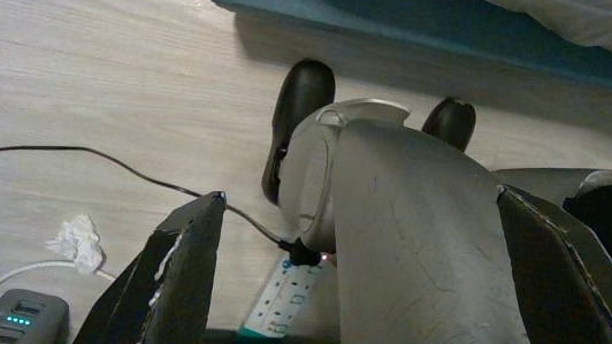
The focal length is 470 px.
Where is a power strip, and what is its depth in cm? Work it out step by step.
Pixel: (288, 289)
Edges: (263, 287), (299, 307)
Apparent size = sqrt((299 - 263)^2 + (307 - 287)^2) = 41 px
Actual size: about 5.8 cm
Distance from the camera = focal length * actual size / apparent size = 470 * 5.8 / 41 = 66.5 cm
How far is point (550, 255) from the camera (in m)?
0.088
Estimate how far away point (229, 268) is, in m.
0.663
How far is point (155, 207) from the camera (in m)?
0.617
